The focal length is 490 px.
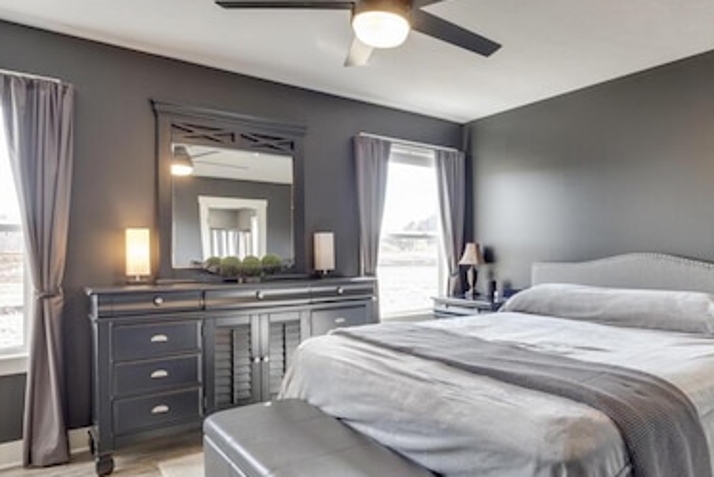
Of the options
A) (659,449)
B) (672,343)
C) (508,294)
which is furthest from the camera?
(508,294)

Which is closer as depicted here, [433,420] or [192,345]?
[433,420]

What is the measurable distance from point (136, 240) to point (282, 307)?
110cm

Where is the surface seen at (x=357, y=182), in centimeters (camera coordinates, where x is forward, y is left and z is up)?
(495, -5, 53)

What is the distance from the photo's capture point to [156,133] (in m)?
4.19

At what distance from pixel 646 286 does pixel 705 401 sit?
200 centimetres

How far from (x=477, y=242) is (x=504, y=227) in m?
0.44

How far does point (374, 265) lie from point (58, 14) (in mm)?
2919

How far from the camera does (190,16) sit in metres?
3.47

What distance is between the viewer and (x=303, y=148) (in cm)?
474

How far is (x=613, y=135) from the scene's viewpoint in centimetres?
399

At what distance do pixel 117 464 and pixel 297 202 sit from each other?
93.2 inches

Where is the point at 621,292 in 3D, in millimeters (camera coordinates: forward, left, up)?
(3255, -1919, -387)

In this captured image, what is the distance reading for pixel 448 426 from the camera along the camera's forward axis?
1798 millimetres

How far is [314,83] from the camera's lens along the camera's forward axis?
463cm

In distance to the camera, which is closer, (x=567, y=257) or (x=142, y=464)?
(x=142, y=464)

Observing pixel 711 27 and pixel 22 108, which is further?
pixel 22 108

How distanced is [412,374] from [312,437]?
518 mm

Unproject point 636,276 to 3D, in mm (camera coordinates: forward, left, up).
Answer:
(3615, -2265, -308)

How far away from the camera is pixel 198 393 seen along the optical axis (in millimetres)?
3650

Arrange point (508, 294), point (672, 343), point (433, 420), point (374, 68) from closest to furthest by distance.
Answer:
1. point (433, 420)
2. point (672, 343)
3. point (374, 68)
4. point (508, 294)

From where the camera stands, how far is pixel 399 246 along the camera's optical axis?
5317mm

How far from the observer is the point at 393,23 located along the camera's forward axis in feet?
7.26
